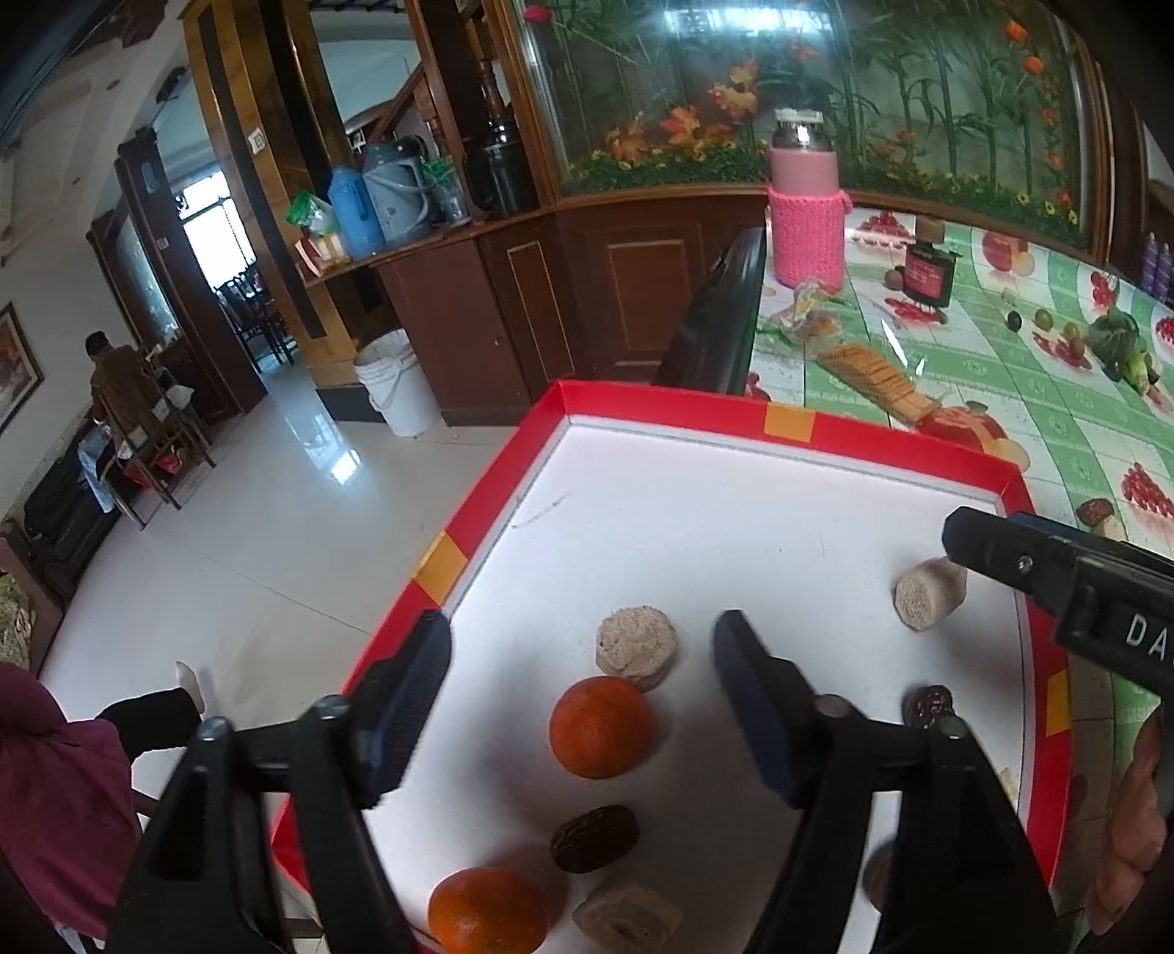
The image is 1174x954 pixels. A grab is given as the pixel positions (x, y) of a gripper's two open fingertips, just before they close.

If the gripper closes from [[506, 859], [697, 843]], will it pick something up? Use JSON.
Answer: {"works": true}

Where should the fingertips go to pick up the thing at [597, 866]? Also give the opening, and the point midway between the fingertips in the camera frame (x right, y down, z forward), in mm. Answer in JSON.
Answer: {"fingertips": [[527, 861], [669, 809]], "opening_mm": 48, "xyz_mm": [5, 106, 111]}

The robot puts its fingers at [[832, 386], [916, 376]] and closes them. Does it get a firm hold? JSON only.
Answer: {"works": true}

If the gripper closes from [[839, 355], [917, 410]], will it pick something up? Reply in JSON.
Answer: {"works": false, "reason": "slips"}

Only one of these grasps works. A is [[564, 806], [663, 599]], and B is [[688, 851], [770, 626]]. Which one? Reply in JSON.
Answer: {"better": "A", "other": "misses"}

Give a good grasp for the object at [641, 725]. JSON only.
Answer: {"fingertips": [[556, 674], [695, 724]]}

